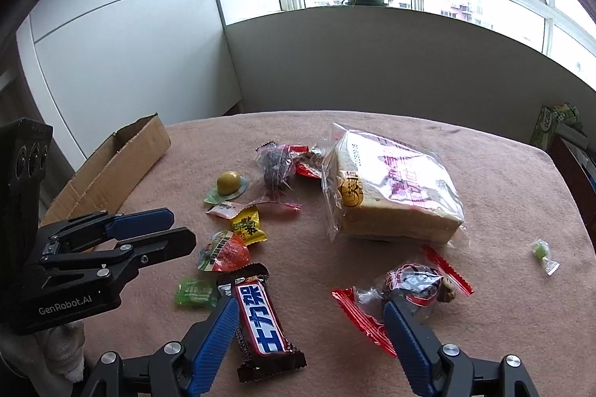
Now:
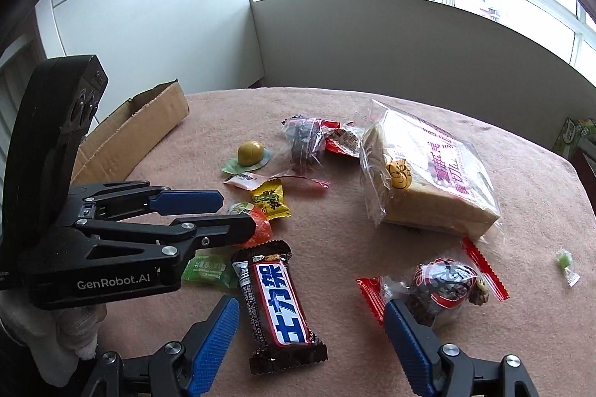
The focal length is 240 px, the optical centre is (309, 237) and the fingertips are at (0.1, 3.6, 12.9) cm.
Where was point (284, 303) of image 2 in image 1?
[263, 318]
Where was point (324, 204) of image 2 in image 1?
[296, 225]
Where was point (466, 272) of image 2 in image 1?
[433, 274]
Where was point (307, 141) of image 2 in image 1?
[277, 169]
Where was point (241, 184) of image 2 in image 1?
[221, 213]
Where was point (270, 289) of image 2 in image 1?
[250, 307]
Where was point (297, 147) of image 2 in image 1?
[269, 175]
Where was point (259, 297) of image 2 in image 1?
[241, 315]
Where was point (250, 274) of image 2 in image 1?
[233, 295]
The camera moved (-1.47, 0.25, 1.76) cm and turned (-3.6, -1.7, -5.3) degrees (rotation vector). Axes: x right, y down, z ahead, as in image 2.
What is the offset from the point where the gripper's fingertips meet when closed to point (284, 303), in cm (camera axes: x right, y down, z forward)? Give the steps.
Match in image 1: (263, 318)
Lens distortion: too large to triangulate
Depth by eye ≈ 12.6 cm
Right of the camera = (x - centre x) · depth / focal length = (284 - 309) · 12.6 / 240 = -1.3 cm
Down from the camera = (y - centre y) · depth / focal length = (303 - 237) · 12.6 / 240 = 3.5 cm
From the fingertips = (right, down, depth) - fingertips = (-1.3, 3.5, 12.6) - (0.1, 3.6, 12.9) = (-1.4, -0.1, -0.3) cm
Would closing now pinch that exact spot? yes
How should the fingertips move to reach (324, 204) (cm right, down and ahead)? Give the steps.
Match in image 1: (296, 225)
Lens distortion: small
Without the rotation = (296, 225) rotated by (3.6, 1.7, 5.3) degrees = (305, 209)
Parallax in x = 305 - 324 = -19 px
Pixels from centre = 305 - 309 = -4 px
Depth = (focal length · move right - pixels from centre · move ahead) / parallax = (240 · (-1.47) - (-4) · 1.76) / (-19) = (-352.8 - (-7.04)) / (-19) = -345.76 / (-19) = 18.2 cm
Right of the camera = (x - centre x) · depth / focal length = (324 - 309) · 18.2 / 240 = 1.1 cm
Down from the camera = (y - centre y) · depth / focal length = (204 - 237) · 18.2 / 240 = -2.5 cm
From the fingertips = (right, down, depth) - fingertips = (1.1, -2.5, 18.2) - (0.1, 3.6, 12.9) = (1.0, -6.1, 5.3) cm
Would closing now pinch that exact spot? no
